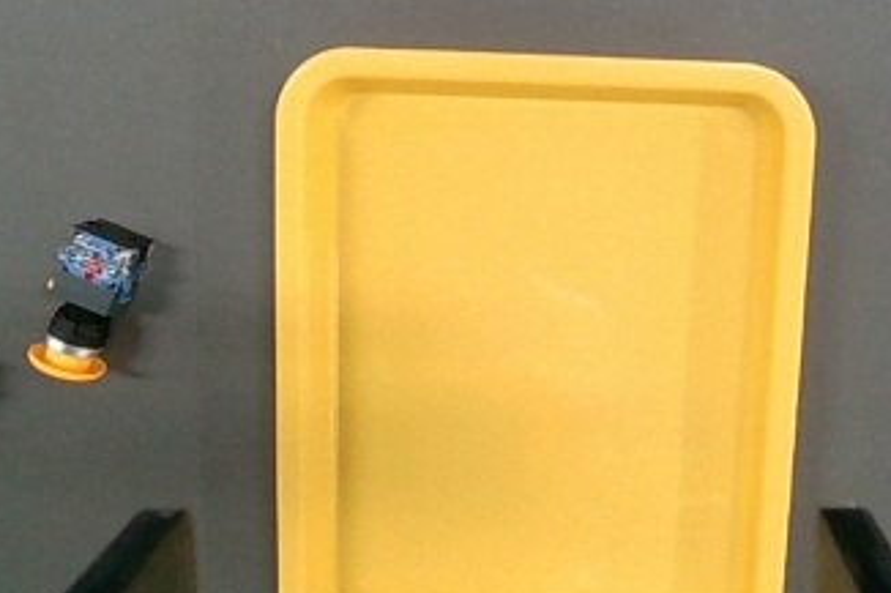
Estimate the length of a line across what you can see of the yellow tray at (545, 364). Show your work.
Physical size ≈ 26.5 cm
Opposite edges: (278, 359), (800, 382)
Apparent size = √((800 − 278)² + (382 − 359)²) = 523 px
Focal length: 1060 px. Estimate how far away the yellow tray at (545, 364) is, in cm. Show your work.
Depth = focal length × physical size / apparent size = 1060 × 26.5 / 523 = 53.7 cm
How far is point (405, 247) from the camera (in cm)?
55.7
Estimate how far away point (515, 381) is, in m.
0.565
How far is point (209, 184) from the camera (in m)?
0.560
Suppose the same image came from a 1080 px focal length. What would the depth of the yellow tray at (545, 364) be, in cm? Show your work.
Depth = focal length × physical size / apparent size = 1080 × 26.5 / 523 = 54.7 cm
